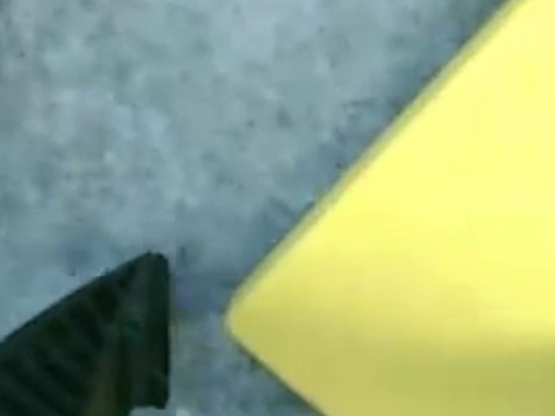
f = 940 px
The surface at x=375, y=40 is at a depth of 4 inches.
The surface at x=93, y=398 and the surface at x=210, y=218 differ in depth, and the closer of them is the surface at x=93, y=398.
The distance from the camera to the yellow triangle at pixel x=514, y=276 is 4 inches.
